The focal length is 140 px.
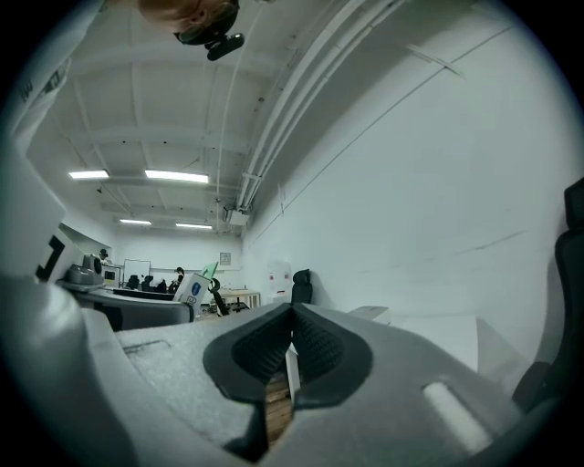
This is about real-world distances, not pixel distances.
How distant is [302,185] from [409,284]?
1.599 m

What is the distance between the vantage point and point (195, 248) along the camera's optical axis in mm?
5178

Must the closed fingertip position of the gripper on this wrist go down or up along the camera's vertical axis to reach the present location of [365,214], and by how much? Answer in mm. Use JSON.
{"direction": "up", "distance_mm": 190}

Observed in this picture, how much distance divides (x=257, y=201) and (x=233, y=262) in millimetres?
3370

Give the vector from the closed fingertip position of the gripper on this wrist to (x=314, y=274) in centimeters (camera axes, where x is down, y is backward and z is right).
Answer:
(38.7, -132.5, 23.3)

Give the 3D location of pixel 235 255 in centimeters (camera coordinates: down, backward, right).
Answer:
(103.9, -595.5, -260.8)

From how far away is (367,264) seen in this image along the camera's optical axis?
910 mm

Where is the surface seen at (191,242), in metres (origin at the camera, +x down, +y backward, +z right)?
(0.393, -5.143, -4.397)

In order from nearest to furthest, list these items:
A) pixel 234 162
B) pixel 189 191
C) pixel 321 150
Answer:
pixel 321 150 < pixel 234 162 < pixel 189 191

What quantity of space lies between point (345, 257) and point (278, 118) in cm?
183.1

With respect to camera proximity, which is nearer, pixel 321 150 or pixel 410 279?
pixel 410 279

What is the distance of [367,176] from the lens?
0.954 meters

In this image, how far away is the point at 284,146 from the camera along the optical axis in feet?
8.330

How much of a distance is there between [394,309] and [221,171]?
4015mm

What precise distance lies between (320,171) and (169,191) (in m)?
4.274

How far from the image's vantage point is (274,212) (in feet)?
8.707

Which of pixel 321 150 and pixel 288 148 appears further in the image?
pixel 288 148

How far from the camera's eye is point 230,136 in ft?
7.492

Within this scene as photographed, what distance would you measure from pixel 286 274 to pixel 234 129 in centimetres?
284.3

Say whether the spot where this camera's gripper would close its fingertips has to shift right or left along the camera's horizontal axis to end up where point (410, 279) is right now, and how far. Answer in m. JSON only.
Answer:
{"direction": "right", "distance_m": 0.684}

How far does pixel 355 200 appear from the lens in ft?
3.436

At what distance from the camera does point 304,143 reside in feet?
6.062

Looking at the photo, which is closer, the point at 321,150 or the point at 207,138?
the point at 321,150

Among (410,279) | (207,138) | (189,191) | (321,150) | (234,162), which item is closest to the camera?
(410,279)

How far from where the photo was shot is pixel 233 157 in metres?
2.794

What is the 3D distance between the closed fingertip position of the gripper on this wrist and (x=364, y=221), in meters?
1.023

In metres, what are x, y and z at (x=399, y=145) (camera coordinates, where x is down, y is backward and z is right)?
(-0.599, -0.708, 0.724)
